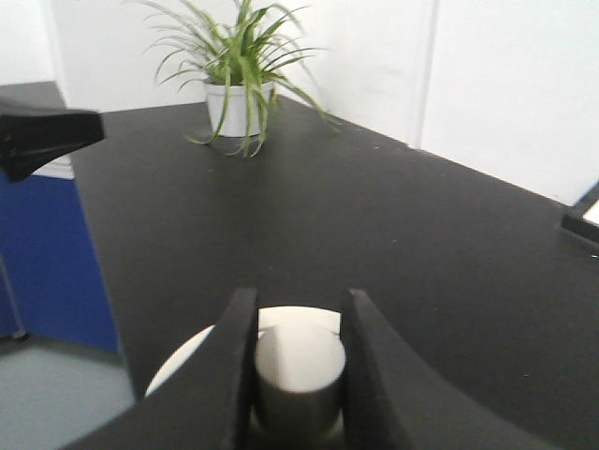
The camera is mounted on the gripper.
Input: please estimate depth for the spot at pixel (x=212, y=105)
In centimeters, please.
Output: Roughly 118 centimeters
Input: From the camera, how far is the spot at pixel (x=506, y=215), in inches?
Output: Roughly 31 inches
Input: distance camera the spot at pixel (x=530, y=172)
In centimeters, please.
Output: Roughly 88 centimeters
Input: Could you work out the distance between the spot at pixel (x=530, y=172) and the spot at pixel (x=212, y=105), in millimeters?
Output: Roughly 746 millimeters
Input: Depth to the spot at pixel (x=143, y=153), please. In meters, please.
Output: Roughly 1.07 meters
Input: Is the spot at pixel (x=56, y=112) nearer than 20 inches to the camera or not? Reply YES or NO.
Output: YES
